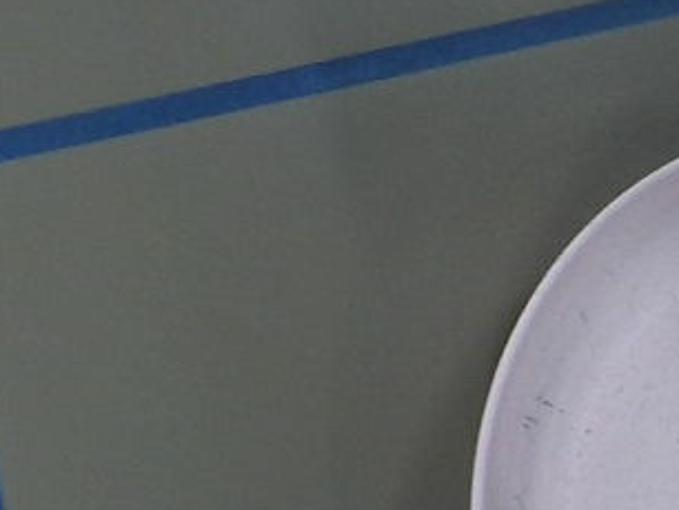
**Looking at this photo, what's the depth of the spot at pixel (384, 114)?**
320 mm.

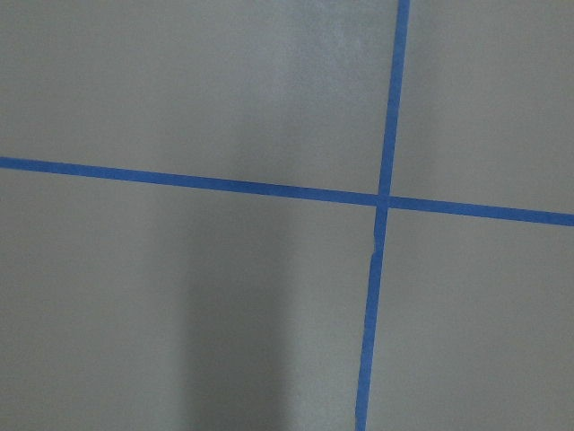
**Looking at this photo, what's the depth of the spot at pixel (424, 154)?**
348 mm.

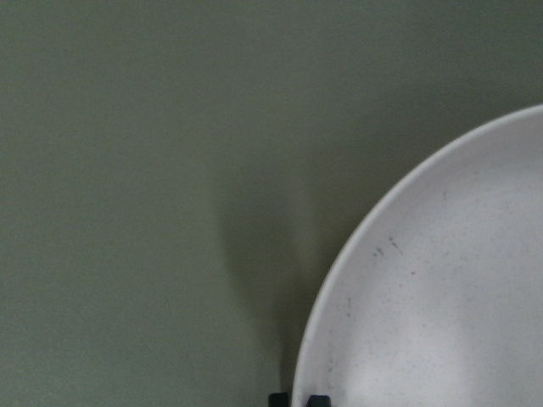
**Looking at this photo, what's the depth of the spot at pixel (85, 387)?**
150 mm.

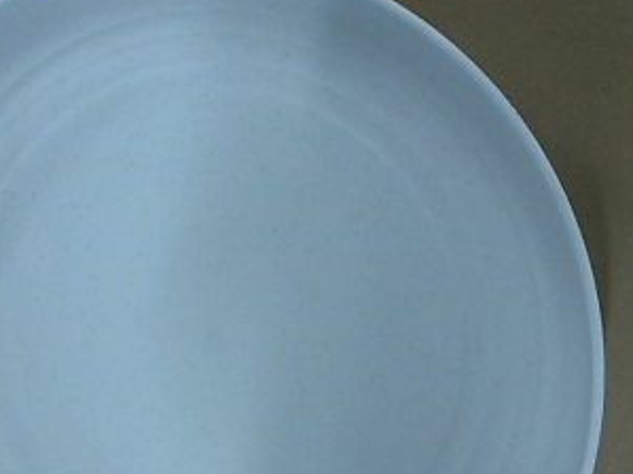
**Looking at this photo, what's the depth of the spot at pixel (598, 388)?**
251 mm.

